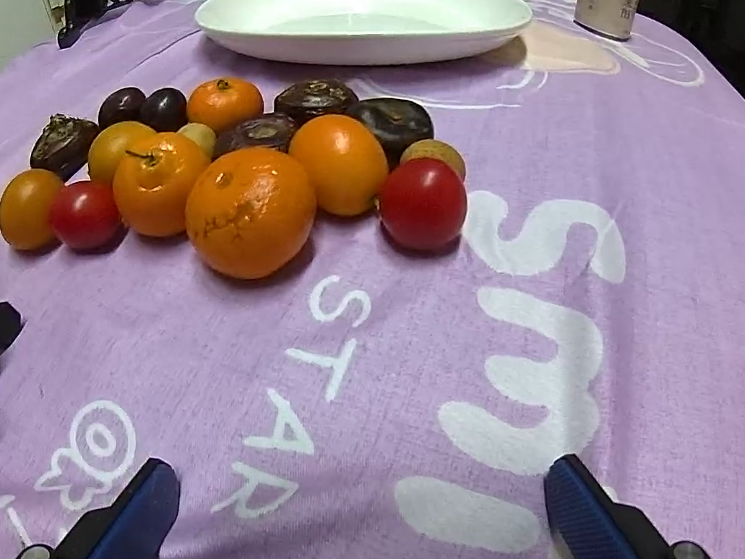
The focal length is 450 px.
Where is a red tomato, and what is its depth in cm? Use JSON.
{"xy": [424, 194], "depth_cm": 13.7}
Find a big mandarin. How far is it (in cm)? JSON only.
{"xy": [251, 207], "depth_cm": 12.5}
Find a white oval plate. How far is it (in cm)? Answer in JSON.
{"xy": [332, 14], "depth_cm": 30.9}
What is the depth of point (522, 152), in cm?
19.0
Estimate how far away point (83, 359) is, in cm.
13.2
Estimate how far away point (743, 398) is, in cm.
11.6
